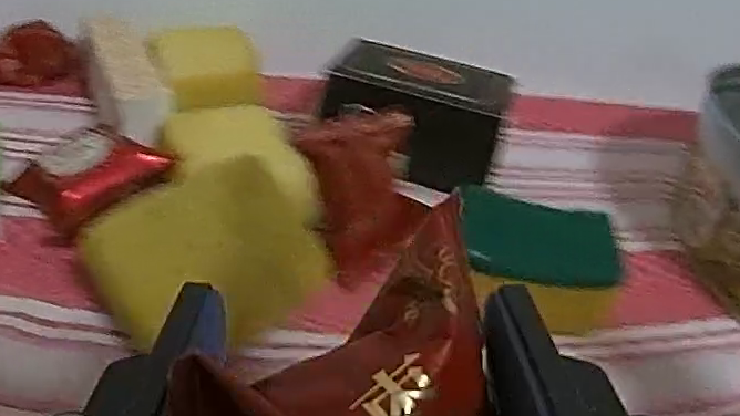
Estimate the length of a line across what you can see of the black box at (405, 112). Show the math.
True size ≈ 8.5 cm
Endpoints: (323, 88), (499, 140)
Size in pixels = √((499 − 323)² + (140 − 88)²) = 184 px
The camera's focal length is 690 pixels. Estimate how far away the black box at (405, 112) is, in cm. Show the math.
Depth = focal length × true size ÷ size in pixels = 690 × 8.5 ÷ 184 = 31.9 cm
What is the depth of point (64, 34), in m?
0.396
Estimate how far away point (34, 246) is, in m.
0.260
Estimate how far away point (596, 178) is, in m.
0.367
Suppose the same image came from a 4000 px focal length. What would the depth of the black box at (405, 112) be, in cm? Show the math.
Depth = focal length × true size ÷ size in pixels = 4000 × 8.5 ÷ 184 = 184.8 cm
